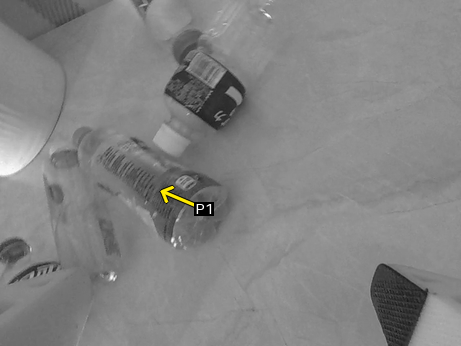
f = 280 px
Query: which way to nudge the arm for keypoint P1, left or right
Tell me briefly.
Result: Left, no doubt.
